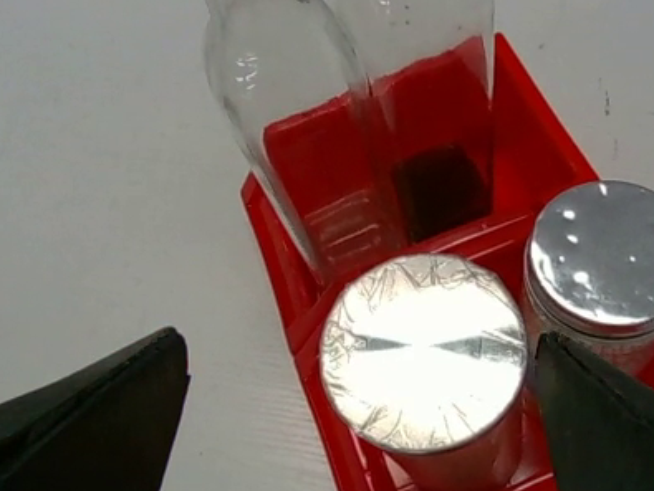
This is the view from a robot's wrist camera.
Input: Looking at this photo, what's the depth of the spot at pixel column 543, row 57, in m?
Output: 0.453 m
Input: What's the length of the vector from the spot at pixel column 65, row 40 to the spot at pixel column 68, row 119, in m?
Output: 0.093 m
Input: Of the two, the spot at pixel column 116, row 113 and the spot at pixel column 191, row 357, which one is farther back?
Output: the spot at pixel column 116, row 113
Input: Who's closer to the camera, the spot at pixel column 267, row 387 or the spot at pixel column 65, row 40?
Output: the spot at pixel column 267, row 387
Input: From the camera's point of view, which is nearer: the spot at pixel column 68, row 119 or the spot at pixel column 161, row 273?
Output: the spot at pixel column 161, row 273
